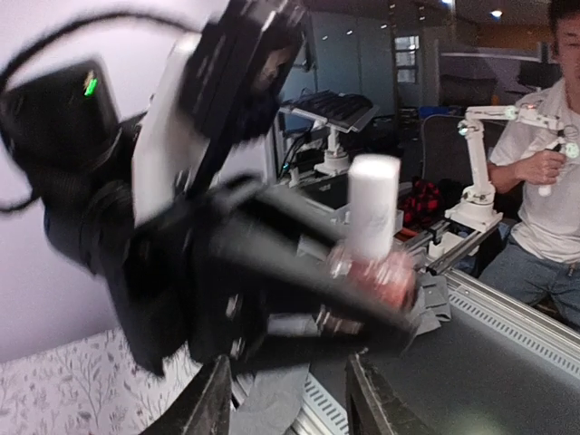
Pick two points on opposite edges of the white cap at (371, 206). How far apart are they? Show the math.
Physical size ≈ 1.6 cm
Opposite edges: (350, 205), (396, 209)
Size in pixels = √((396 - 350)² + (209 - 205)²) = 46 px
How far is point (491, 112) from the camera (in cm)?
74.3
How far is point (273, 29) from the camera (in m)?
0.08
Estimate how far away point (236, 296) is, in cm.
9.9
